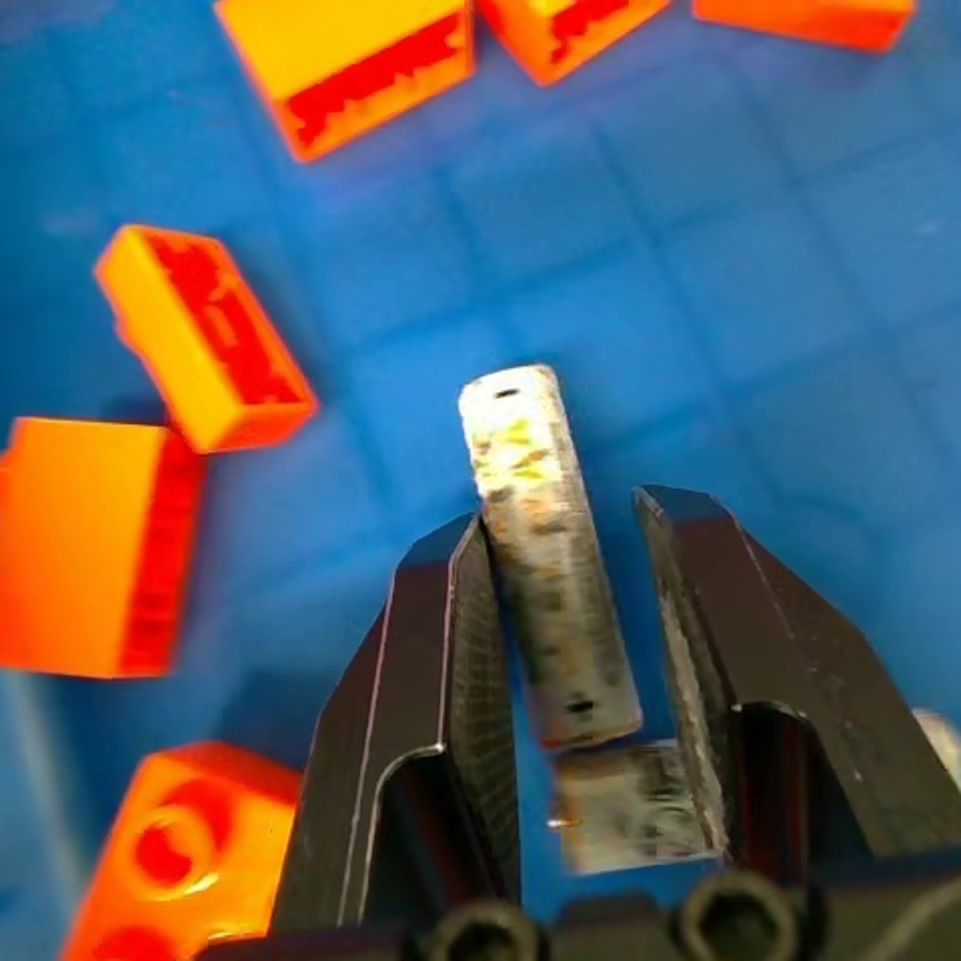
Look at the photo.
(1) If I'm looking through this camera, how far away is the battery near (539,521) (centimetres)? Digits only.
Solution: 10.3
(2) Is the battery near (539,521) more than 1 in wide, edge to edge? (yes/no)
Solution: no
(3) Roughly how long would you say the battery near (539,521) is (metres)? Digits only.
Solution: 0.050
